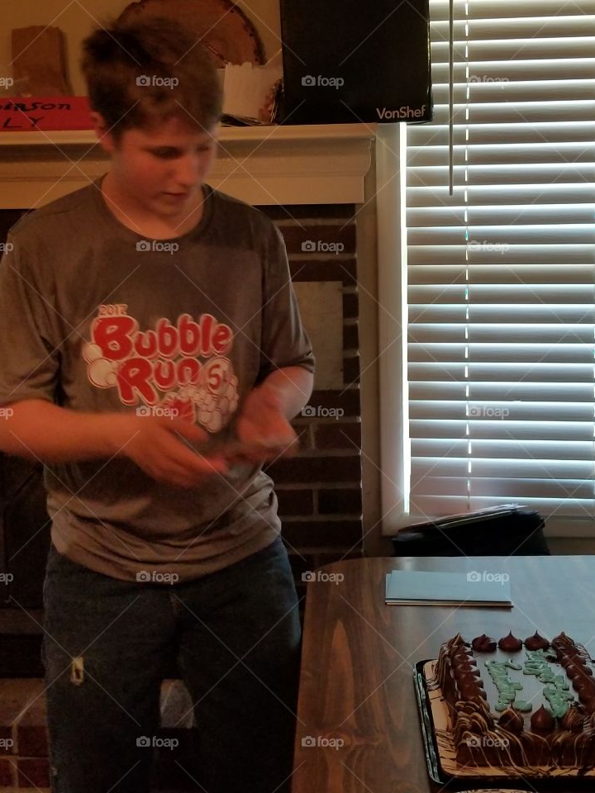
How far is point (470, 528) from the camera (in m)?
2.014
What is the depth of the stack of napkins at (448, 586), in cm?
145.3
